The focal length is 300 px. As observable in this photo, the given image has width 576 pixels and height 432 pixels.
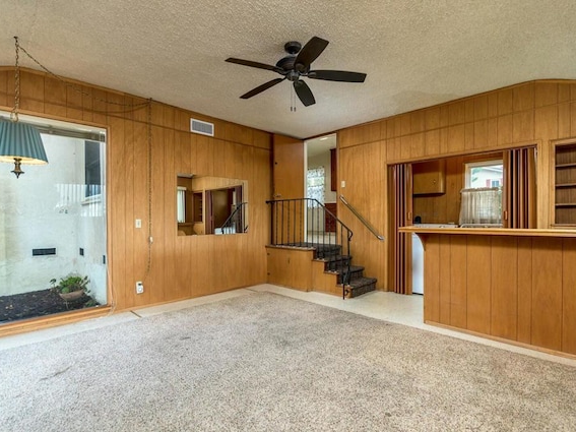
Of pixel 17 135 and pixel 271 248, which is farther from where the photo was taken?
pixel 271 248

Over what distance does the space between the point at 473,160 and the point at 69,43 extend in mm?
5914

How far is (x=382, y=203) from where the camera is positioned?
215 inches

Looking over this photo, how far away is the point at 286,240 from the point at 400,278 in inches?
92.6

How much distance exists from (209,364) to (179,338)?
2.40ft

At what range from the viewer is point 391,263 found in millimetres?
5434

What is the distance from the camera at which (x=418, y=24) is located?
2.73 m

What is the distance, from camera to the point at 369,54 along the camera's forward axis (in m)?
3.23

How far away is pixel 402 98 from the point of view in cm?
447

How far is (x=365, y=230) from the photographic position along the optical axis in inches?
225

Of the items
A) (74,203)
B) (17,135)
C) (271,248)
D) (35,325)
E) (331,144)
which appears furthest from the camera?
(331,144)

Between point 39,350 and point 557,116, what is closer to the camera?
point 39,350

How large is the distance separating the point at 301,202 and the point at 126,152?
351 centimetres

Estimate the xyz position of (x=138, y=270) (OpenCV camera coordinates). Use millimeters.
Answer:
(-2180, 798, 4279)

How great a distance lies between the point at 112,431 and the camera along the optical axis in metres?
1.77

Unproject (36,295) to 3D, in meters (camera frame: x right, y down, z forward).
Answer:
(-3.47, 1.09, 3.98)

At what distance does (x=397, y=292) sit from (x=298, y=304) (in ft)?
6.22

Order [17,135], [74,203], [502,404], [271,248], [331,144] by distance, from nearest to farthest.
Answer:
[502,404], [17,135], [74,203], [271,248], [331,144]

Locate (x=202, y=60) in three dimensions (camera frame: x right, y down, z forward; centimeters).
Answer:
(-94, -171, 326)

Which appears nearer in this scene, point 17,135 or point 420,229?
point 17,135

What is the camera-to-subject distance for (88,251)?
4301 mm

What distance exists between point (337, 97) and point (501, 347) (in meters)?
3.58

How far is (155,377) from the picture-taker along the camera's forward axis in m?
2.39
